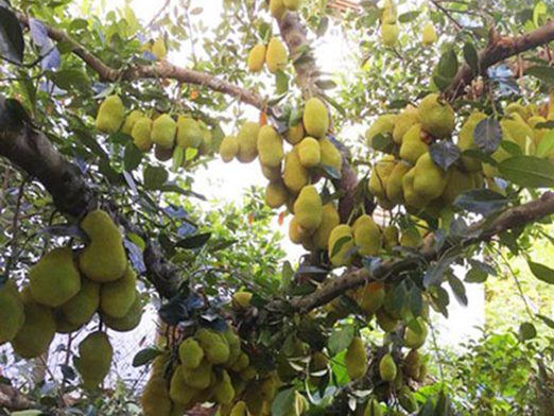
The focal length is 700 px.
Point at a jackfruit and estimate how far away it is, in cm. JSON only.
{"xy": [102, 248], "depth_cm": 316.6}
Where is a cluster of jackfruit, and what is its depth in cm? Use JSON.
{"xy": [155, 130], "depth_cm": 484.4}
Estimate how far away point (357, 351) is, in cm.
462.3
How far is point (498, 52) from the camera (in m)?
3.58
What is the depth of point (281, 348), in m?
4.64
